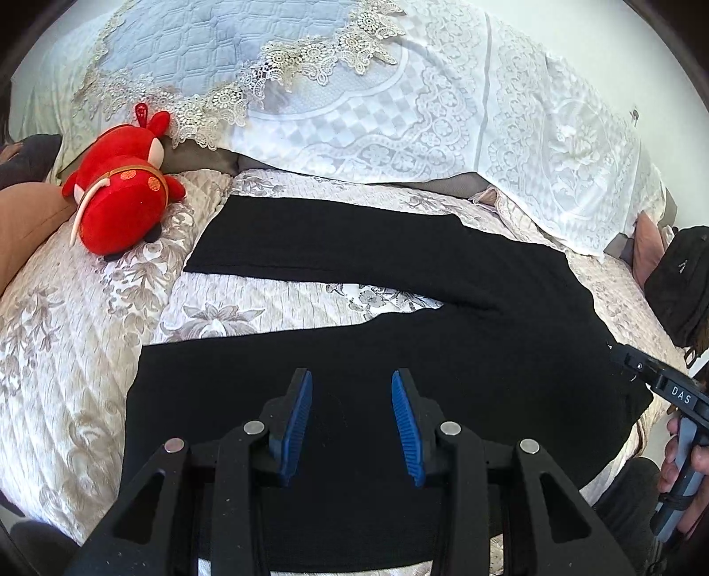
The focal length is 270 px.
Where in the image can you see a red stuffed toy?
[122,195]

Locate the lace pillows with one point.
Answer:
(399, 89)

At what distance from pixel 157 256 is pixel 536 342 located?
454 millimetres

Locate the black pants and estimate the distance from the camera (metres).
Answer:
(399, 343), 0.222 metres

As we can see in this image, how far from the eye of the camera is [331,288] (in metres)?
0.266

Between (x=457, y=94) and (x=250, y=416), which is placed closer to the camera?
(x=250, y=416)

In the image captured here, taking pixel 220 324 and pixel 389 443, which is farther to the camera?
pixel 220 324

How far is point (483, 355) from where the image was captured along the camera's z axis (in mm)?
227

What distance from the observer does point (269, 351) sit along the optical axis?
0.199 meters

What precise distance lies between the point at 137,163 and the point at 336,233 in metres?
0.287

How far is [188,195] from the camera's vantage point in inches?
14.68

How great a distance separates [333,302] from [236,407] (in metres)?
0.128

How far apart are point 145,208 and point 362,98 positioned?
1.298ft

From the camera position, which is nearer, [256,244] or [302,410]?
[302,410]

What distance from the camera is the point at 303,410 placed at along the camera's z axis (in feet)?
0.322

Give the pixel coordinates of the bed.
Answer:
(67, 355)

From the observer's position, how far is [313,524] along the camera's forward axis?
0.395 ft

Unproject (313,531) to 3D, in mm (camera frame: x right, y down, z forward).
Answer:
(-21, 132, 117)

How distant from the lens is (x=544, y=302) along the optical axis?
29.6cm

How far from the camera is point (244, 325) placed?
0.217 m

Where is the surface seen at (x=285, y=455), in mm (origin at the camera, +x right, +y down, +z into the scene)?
(-19, 45, 70)
